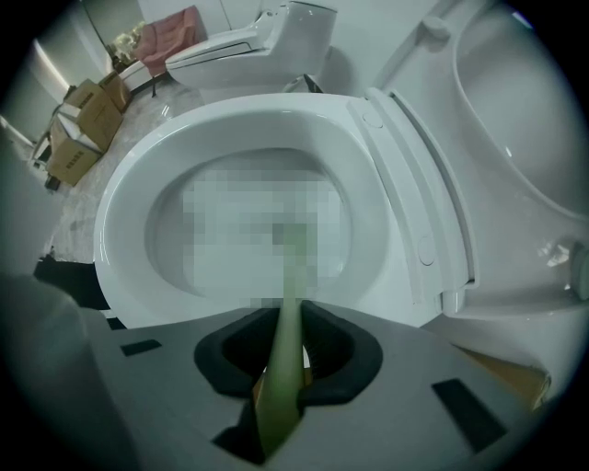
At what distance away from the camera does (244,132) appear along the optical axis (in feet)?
0.589

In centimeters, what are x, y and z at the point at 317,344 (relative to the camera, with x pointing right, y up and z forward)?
(1.6, -7.6, 7.9)

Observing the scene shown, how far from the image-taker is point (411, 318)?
0.113 m

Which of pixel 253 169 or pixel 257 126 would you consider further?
pixel 253 169

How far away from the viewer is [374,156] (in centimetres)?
15.3

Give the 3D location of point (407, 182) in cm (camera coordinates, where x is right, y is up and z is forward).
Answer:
(13.6, 6.0, 13.5)

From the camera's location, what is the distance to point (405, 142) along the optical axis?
134mm

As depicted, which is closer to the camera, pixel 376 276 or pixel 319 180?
pixel 376 276

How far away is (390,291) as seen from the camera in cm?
12.0

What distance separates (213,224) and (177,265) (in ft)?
0.372

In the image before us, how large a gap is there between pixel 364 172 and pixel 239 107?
0.654 ft

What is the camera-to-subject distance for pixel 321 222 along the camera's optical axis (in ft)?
0.958

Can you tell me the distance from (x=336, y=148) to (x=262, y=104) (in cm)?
12.8

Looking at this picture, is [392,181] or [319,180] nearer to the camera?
[392,181]

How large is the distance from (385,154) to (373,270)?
14.4cm

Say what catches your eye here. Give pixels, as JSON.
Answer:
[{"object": "brush handle", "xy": [287, 353]}, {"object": "bowl", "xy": [120, 211]}]

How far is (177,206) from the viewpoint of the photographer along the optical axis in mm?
241

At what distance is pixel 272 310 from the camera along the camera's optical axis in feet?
0.317
